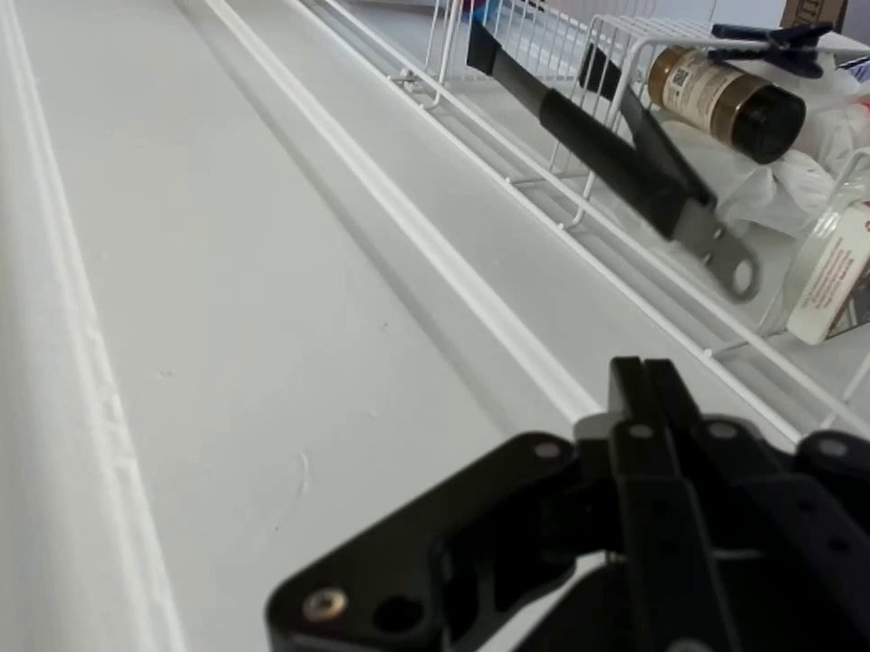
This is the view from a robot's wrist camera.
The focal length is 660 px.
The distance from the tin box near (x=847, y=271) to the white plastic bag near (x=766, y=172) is sixteen centimetres.
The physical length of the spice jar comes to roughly eleven centimetres.
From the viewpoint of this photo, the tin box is twenty-eight centimetres away.
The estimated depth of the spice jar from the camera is forty-two centimetres.
